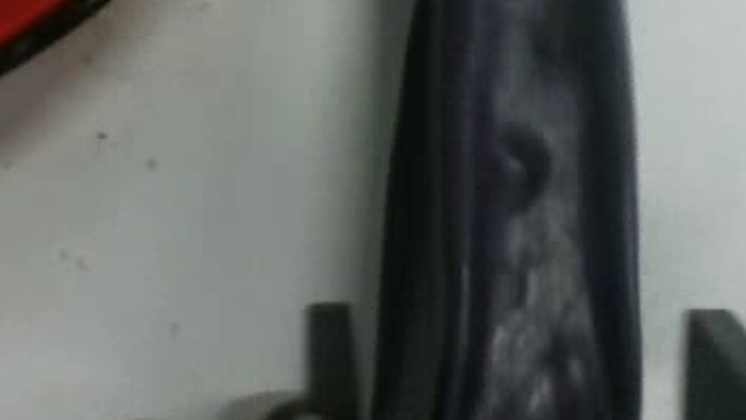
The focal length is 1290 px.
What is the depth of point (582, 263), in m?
0.22
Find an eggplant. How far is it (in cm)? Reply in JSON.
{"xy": [531, 56], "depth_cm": 22.7}
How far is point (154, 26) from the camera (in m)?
0.25
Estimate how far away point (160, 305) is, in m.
0.24
